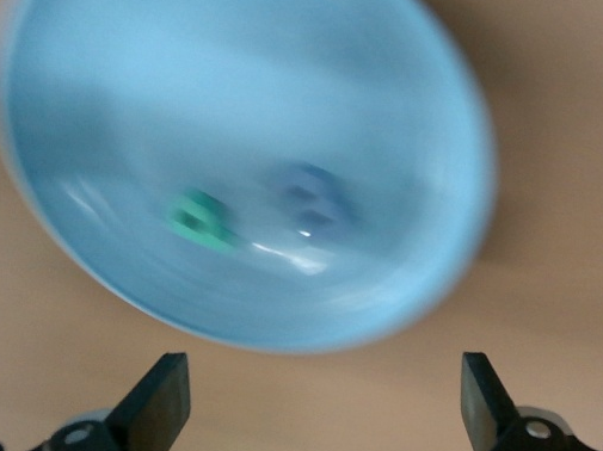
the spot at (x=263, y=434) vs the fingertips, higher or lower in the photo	lower
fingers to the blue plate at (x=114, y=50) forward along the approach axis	3.3 centimetres
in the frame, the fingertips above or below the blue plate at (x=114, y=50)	below
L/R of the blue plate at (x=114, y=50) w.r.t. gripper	left
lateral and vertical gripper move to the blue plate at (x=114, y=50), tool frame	8.8 centimetres to the left, 11.6 centimetres up
